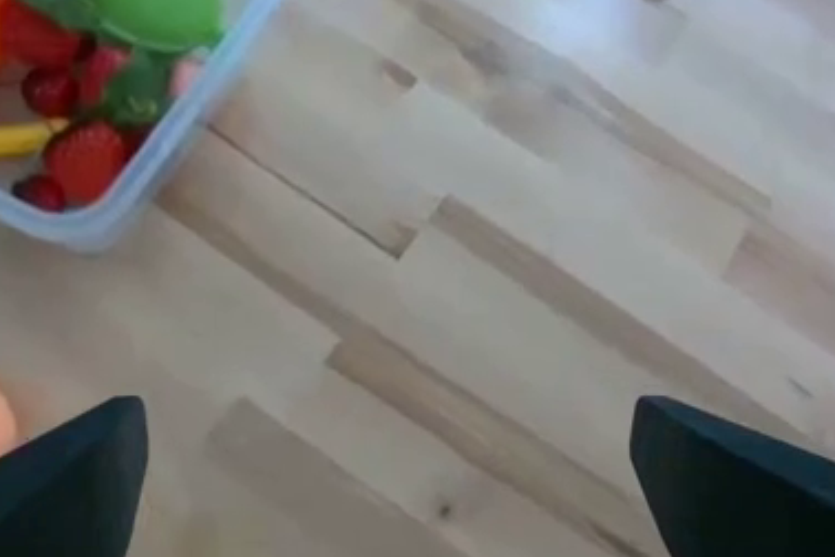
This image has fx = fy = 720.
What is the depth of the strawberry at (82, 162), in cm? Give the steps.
Physical span: about 3.1 cm
Edge pixels: (57, 180), (121, 136)
Apparent span = sqrt((121 - 57)^2 + (180 - 136)^2) = 78 px
Depth = focal length * physical span / apparent span = 720 * 3.1 / 78 = 28.6 cm
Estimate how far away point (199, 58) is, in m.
0.32
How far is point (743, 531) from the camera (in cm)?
8.4
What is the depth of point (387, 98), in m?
0.35
